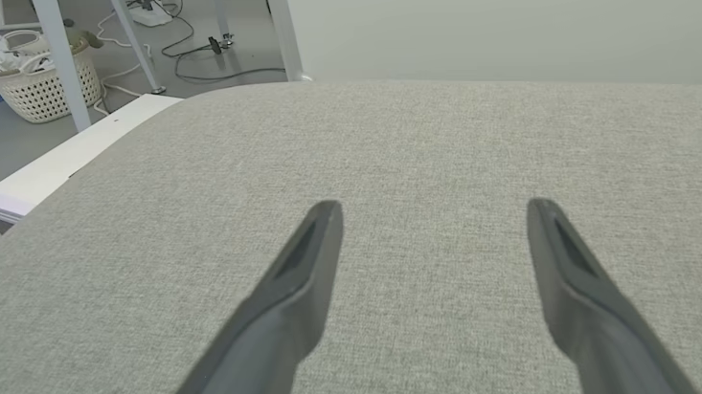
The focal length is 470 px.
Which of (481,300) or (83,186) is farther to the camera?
(83,186)

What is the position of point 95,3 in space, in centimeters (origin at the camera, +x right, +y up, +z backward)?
(-114.2, 87.5, -221.2)

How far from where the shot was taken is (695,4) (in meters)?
0.478

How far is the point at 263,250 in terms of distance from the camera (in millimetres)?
254

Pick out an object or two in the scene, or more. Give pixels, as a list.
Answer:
- basket [47,85]

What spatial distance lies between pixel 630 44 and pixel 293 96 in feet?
1.386

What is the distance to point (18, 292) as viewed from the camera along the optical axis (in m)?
0.271

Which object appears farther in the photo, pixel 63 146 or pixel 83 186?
pixel 63 146

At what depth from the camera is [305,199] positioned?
0.281 meters

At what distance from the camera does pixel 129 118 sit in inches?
34.09

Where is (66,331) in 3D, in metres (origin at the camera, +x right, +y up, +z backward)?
(-0.134, -0.064, -0.239)

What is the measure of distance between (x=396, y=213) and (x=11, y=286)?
21.4cm

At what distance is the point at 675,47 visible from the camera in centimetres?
51.3

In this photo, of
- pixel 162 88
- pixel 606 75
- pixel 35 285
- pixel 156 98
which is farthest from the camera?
pixel 162 88

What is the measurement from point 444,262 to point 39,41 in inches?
61.55

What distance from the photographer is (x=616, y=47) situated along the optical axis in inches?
21.17

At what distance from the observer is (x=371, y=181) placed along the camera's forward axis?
11.11 inches

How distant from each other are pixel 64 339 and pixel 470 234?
0.655ft
